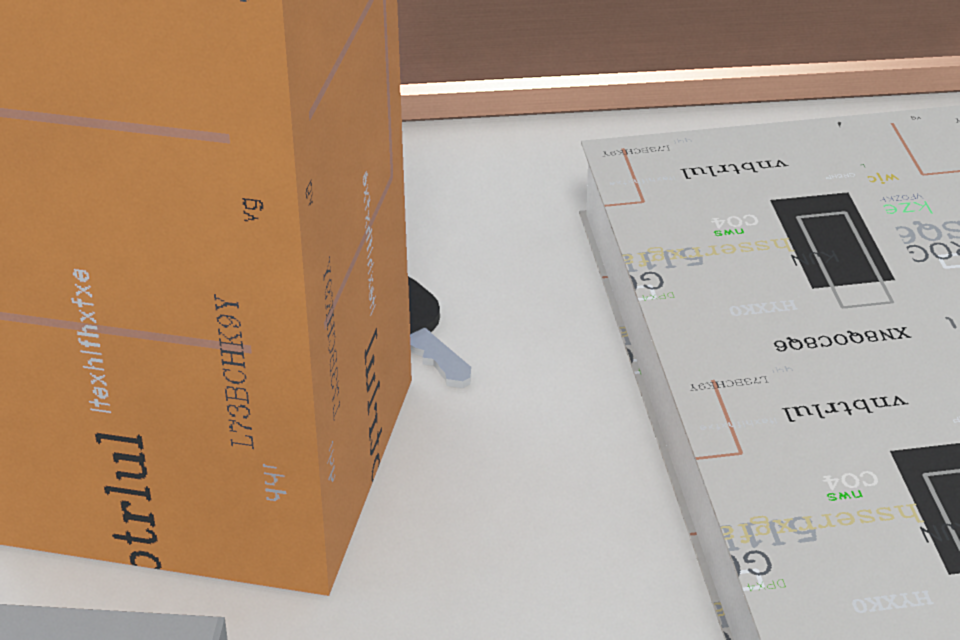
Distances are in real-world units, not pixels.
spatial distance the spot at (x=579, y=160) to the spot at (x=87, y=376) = 0.19 m
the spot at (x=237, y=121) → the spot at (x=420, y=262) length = 0.17 m
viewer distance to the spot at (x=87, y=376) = 0.39 m
